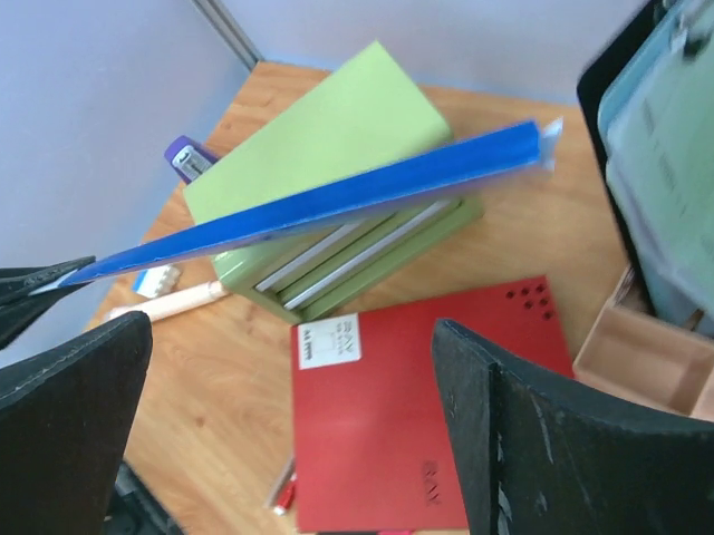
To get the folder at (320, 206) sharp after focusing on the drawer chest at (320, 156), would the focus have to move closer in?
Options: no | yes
yes
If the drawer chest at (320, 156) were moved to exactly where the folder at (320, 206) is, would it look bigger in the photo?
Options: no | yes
yes
